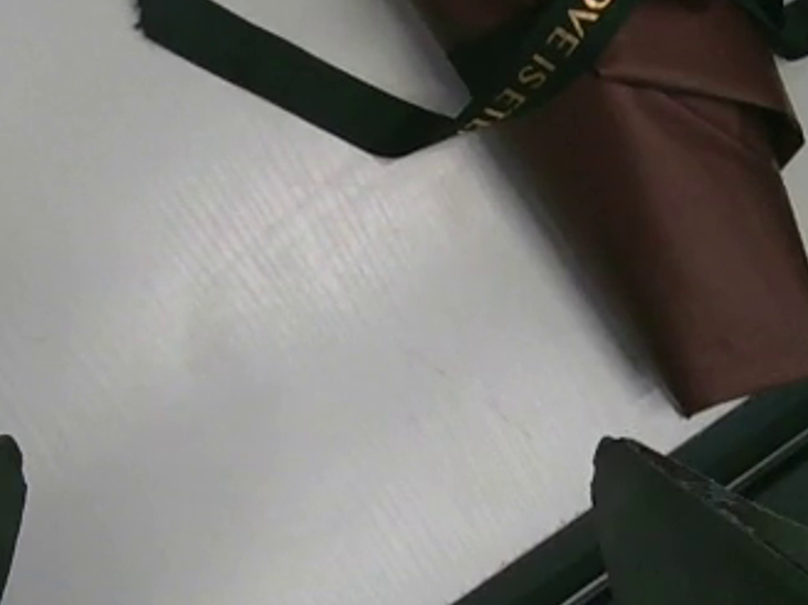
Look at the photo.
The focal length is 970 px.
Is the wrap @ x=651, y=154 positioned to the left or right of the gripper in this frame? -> right
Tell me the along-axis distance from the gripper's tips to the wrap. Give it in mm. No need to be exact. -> 193
